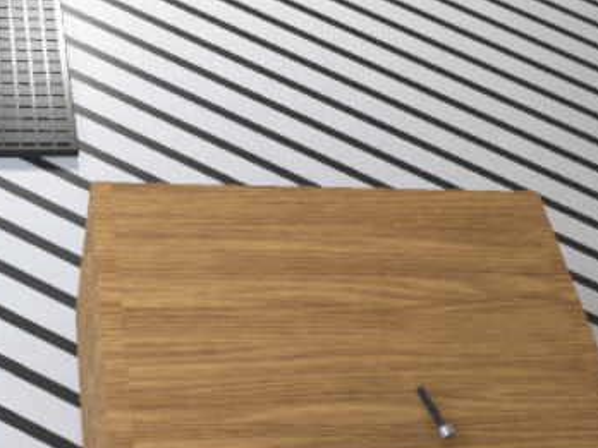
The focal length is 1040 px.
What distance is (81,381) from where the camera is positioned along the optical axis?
98.1 cm

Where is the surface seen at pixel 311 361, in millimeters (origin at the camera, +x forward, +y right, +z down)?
(839, 10, 112)

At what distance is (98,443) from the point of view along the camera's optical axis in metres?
0.826

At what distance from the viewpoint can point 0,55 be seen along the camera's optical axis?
48.76 inches

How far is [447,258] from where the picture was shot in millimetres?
945

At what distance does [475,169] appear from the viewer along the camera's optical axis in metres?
1.334

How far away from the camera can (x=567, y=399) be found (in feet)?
2.879

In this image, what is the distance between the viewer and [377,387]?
0.838m

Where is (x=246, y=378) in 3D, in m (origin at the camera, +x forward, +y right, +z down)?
(0.813, -0.041, 0.122)

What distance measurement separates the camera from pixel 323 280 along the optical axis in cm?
89.4
